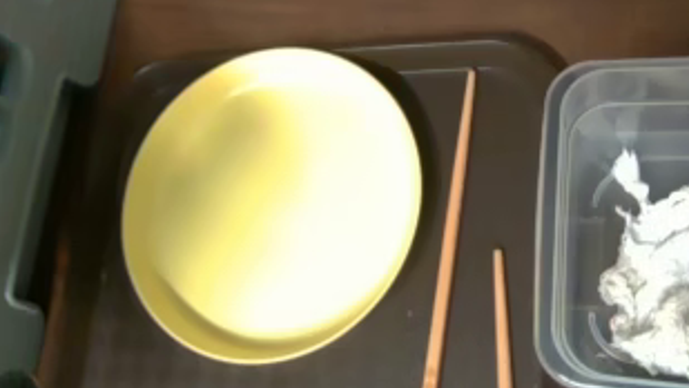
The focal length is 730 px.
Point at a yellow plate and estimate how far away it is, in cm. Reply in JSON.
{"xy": [275, 175], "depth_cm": 43.6}
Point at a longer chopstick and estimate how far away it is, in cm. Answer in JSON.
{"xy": [469, 101], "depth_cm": 41.4}
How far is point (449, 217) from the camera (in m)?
0.398
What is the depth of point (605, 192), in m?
0.368
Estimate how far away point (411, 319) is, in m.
0.388
